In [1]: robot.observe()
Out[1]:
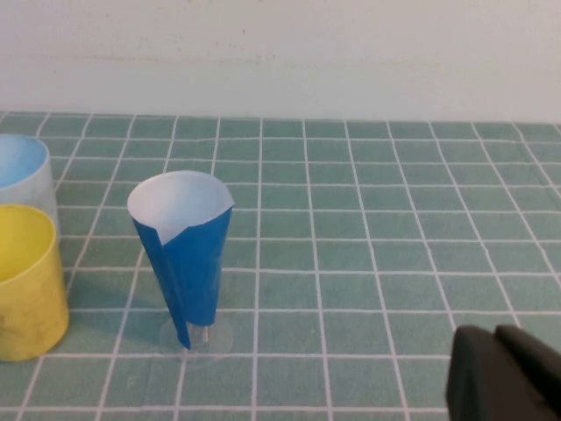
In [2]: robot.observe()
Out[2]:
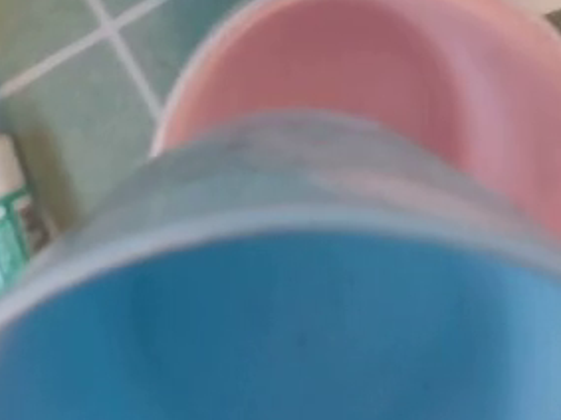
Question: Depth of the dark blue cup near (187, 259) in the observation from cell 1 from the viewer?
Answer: 11.2in.

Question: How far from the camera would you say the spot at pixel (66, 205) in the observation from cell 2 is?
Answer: 12.1in.

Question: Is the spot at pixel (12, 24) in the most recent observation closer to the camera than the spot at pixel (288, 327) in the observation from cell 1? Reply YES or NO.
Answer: YES.

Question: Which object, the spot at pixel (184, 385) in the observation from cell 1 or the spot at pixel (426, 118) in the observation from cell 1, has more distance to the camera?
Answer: The spot at pixel (426, 118) in the observation from cell 1.

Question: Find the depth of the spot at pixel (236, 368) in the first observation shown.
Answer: 13.4in.

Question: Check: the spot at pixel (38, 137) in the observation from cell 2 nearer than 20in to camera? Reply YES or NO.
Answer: YES.

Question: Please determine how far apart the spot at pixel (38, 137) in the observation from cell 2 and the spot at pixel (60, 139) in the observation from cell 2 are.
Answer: 0.2in.

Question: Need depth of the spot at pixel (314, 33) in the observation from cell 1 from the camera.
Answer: 20.5in.

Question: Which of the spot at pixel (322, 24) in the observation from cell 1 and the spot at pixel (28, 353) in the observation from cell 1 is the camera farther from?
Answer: The spot at pixel (322, 24) in the observation from cell 1.

